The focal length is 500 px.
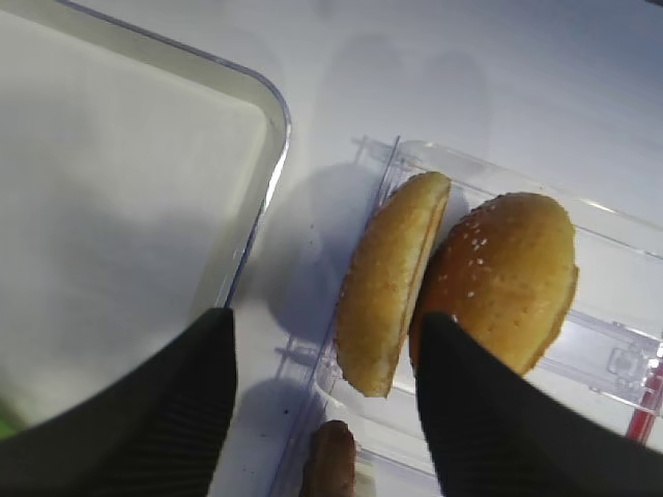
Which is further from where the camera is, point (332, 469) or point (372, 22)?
point (372, 22)

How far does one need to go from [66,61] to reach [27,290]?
123mm

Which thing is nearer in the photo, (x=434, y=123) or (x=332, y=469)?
(x=332, y=469)

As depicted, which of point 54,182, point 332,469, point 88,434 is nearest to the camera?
point 88,434

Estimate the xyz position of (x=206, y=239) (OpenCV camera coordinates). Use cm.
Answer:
(-6.8, 0.4, 26.8)

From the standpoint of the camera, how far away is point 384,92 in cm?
27.3

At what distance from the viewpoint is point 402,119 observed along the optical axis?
27.3 centimetres

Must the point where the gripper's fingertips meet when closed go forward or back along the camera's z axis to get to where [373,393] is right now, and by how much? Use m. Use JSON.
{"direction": "forward", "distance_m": 0.070}

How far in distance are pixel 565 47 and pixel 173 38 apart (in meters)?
0.21

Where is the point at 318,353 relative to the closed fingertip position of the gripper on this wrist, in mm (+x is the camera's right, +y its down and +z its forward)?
(-8, 40, 149)

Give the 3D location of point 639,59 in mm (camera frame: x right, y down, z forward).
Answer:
(164, -93, 274)

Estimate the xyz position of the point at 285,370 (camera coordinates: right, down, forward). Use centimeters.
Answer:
(-2.6, 7.4, 27.1)

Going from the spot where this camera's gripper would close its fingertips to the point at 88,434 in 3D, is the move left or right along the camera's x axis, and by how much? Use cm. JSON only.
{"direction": "left", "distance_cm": 3.1}

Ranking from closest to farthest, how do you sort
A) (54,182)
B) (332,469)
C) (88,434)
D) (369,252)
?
(88,434) → (369,252) → (332,469) → (54,182)

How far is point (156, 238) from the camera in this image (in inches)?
10.56

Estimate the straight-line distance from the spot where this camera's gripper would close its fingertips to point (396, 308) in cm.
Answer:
6.1

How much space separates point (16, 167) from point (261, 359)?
0.17 m

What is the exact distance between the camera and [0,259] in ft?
0.88

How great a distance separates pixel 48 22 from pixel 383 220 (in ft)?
0.72

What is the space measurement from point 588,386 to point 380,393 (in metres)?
0.14

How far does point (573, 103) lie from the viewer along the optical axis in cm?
27.4

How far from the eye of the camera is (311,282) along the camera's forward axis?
10.70 inches

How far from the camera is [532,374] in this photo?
271mm

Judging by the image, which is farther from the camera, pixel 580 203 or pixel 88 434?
pixel 580 203

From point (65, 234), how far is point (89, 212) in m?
0.02

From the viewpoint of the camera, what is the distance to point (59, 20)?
0.27 m

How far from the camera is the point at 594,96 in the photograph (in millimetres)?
274
